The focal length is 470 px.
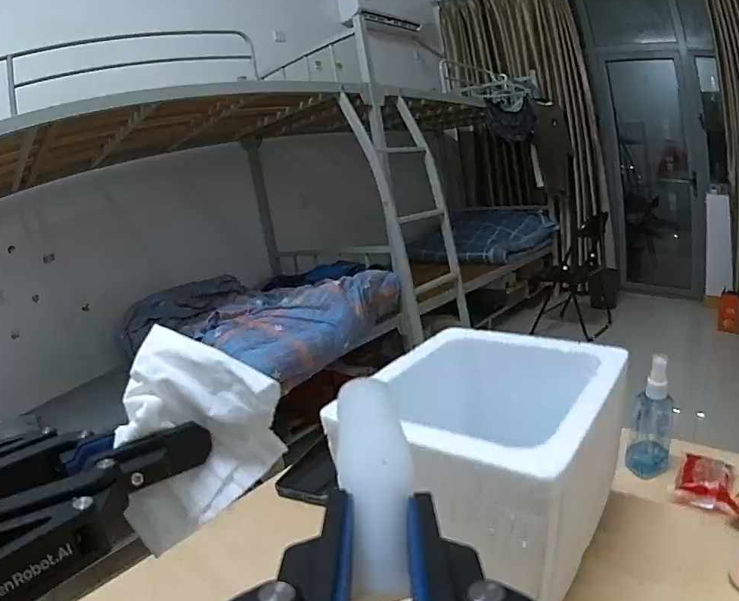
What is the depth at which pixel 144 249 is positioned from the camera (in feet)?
7.184

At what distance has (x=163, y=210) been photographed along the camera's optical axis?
225.8cm

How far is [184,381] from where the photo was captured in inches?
6.89

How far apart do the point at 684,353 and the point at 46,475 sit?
285.9cm

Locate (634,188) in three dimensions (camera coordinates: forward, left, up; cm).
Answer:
(321.7, -208.5, 98.1)

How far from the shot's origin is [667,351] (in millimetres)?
2279

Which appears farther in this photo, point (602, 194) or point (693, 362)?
point (602, 194)

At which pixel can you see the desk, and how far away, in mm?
(661, 570), 277 mm

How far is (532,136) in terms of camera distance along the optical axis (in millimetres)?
3049

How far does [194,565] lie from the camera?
37.9 cm

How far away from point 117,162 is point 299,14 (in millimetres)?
1658

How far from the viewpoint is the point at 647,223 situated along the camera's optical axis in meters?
3.225

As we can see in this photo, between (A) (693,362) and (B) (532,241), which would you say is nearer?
(A) (693,362)

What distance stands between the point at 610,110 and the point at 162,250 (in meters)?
3.334

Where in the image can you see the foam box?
[499, 446]

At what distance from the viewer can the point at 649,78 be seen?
2.853 metres

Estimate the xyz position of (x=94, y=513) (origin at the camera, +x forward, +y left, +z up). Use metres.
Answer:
(0.112, 0.084, -0.060)

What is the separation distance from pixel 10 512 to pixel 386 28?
13.146 ft

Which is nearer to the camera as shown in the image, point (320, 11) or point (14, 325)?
point (14, 325)
